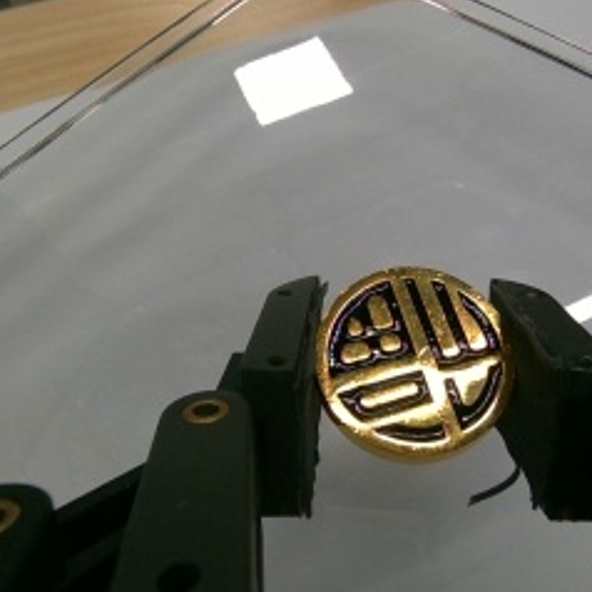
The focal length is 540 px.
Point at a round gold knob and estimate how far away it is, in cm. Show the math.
Position in the image: (416, 366)
Endpoints: (390, 269), (436, 455)
Apparent span = sqrt((436 - 390)**2 + (455 - 269)**2) = 192 px
Real span ~ 3.3 cm
Distance from the camera = focal length * real span / apparent span = 540 * 3.3 / 192 = 9.3 cm
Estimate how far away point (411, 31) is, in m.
0.22
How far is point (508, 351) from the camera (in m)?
0.09
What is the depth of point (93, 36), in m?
0.22
